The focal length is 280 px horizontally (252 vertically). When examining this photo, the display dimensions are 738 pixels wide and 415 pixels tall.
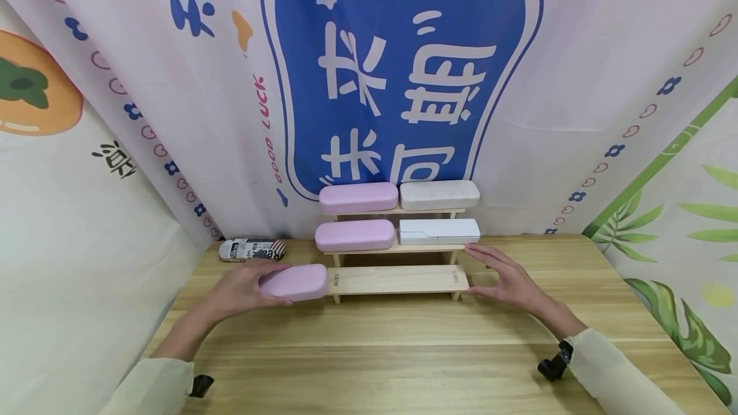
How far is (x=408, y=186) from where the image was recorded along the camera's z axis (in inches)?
23.20

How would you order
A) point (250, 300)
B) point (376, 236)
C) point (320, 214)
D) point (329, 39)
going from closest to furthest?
point (329, 39), point (250, 300), point (376, 236), point (320, 214)

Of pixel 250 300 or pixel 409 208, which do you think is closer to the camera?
pixel 250 300

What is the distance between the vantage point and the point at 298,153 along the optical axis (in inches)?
20.62

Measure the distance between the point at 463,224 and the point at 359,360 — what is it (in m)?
0.349

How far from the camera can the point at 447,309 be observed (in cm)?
58.0

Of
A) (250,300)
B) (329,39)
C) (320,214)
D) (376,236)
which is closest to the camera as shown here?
(329,39)

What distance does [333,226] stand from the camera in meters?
0.558

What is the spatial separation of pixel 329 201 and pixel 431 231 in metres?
0.215

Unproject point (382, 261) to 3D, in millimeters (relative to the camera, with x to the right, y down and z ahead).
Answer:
(13, 154, 715)

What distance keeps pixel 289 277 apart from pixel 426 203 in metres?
0.307

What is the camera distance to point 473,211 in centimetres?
65.6

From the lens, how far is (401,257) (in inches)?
27.60

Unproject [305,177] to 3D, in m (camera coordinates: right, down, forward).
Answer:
(-0.149, -0.069, 0.570)

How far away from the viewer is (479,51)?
38.6cm

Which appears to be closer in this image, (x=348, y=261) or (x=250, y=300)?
(x=250, y=300)

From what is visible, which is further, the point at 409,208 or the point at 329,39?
the point at 409,208

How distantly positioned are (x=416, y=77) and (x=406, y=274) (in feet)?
1.368

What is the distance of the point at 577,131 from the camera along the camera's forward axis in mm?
490

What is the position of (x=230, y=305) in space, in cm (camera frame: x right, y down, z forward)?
(-22.9, 16.9, 43.0)

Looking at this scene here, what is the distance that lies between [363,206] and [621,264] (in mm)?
608

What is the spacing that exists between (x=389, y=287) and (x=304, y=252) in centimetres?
27.1

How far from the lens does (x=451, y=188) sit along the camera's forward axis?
577 mm
